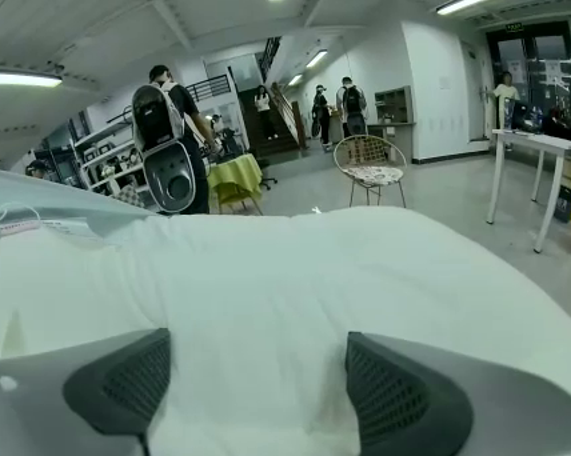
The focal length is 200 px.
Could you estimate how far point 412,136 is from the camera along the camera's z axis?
3105 mm

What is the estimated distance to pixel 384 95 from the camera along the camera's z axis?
3257 mm

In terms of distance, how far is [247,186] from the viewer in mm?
1961

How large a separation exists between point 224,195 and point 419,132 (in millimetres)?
3281

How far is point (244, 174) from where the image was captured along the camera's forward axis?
1.932m

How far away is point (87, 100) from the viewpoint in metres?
2.415

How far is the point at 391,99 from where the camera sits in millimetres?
3146

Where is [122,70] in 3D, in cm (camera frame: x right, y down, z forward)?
(-280.6, -293.1, 236.5)

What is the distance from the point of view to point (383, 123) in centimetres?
356.9

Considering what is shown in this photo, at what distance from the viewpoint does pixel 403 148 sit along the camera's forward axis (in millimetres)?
3257

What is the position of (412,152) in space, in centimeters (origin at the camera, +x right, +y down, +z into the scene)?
(225.8, -131.2, 322.5)

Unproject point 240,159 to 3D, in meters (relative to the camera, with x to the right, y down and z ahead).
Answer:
(-0.429, -0.683, 1.902)

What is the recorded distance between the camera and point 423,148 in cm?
309.3

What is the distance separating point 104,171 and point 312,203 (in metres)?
2.594

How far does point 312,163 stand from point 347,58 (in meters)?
2.761
